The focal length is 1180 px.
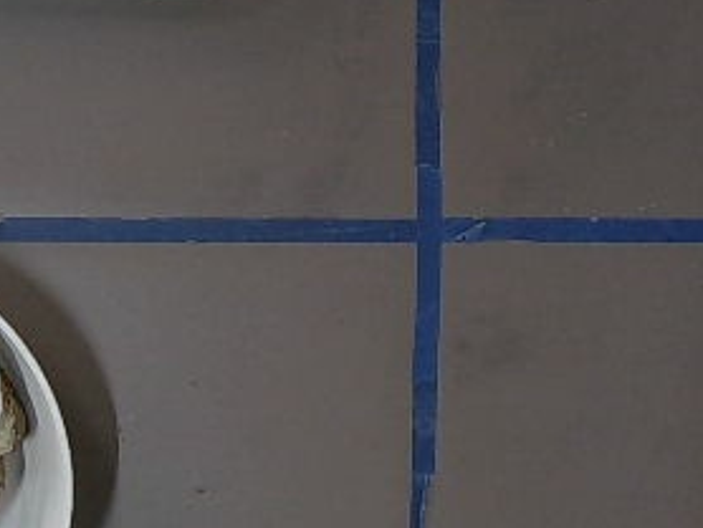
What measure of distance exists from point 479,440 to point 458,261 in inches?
2.95

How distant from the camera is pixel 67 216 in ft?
1.56

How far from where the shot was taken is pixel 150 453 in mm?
487

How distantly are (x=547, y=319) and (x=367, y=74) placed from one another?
12.4 centimetres

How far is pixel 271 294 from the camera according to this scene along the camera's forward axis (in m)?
0.48

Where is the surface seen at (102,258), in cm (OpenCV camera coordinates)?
(-10.2, -0.2, 47.9)

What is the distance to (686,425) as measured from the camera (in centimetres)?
49.1

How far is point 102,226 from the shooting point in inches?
18.81

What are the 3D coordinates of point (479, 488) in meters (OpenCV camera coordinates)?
(0.053, 0.093, 0.491)

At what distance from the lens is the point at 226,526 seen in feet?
1.61

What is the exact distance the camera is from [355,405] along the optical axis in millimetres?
487

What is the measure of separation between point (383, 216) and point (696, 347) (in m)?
0.14

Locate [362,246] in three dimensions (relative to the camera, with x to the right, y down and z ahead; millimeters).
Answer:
(5, -7, 481)

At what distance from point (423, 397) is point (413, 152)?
0.331 feet

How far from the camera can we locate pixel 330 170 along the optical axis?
47.8 centimetres

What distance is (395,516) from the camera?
49.2cm

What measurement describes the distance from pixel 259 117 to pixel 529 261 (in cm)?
12.5

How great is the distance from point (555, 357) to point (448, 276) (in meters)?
0.06
